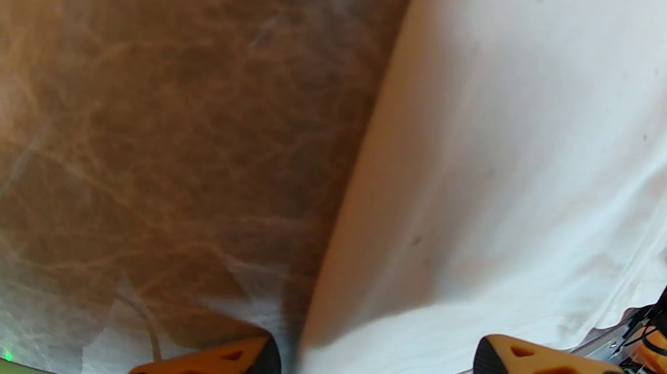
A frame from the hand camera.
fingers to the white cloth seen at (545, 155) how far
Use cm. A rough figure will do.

7 centimeters

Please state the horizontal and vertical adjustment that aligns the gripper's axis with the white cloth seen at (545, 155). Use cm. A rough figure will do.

5 centimeters right; 4 centimeters up

